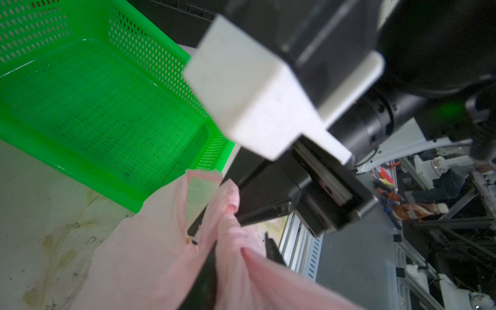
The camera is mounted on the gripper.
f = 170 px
Please say if the green basket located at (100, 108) is on the left or right of the tool.
left
How far does the arm still need to advance before the fingertips are even with the green basket (millimeters)? Just the number.
251
